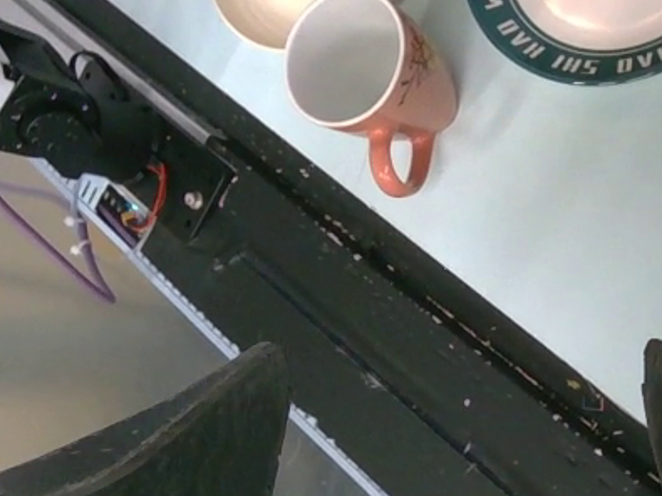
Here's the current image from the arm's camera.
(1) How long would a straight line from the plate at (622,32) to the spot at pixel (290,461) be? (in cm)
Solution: The distance is about 37.5 cm.
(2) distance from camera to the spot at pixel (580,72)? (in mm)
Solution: Somewhere near 417 mm.
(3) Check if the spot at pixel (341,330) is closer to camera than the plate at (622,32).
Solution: no
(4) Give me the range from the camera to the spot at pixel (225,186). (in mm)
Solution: Estimated at 594 mm.
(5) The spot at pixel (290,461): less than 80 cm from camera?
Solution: yes
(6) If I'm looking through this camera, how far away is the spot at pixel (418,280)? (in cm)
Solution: 51.0 cm from the camera.
